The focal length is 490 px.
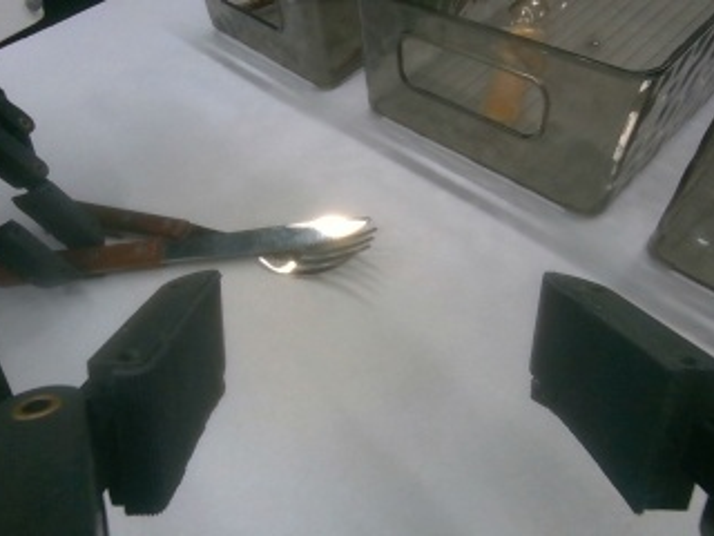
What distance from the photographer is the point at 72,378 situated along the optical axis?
0.214m

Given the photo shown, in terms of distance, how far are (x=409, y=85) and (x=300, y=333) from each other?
0.472 ft

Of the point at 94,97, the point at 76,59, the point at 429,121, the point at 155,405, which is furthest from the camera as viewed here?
the point at 76,59

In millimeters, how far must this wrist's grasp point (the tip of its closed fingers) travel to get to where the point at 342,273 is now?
119

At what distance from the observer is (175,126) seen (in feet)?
1.047

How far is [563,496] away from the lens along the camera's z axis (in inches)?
6.55

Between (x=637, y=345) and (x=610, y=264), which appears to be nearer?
(x=637, y=345)

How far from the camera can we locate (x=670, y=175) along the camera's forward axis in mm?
244

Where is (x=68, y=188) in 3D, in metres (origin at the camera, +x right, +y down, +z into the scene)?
(-0.181, -0.050, 0.295)

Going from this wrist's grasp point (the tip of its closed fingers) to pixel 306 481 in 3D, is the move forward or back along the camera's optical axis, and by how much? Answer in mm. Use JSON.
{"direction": "forward", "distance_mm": 65}

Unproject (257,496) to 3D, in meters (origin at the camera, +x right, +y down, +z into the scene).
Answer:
(-0.037, 0.084, 0.176)

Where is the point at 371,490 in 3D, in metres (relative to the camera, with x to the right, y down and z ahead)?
(0.005, 0.080, 0.174)

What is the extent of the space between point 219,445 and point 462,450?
9.3 centimetres

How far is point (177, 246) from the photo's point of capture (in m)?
0.243

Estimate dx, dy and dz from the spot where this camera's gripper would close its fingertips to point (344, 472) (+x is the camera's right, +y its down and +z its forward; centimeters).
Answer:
(-0.8, 6.9, 6.6)

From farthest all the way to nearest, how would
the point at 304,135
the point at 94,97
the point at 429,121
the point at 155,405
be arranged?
the point at 94,97
the point at 304,135
the point at 429,121
the point at 155,405

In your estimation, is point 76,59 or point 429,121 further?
point 76,59

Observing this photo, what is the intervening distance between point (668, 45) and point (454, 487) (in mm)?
292

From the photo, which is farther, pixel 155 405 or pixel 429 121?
pixel 429 121

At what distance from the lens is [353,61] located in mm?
322

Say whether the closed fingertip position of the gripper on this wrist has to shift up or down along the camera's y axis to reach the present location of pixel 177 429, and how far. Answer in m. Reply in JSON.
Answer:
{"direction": "down", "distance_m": 0.018}

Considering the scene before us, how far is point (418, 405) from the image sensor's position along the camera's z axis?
7.49 inches

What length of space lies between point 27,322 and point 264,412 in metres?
0.138

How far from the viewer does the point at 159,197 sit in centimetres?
27.9

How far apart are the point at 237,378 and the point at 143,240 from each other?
3.78 inches

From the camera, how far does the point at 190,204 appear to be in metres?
0.273

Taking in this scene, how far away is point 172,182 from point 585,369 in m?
0.259
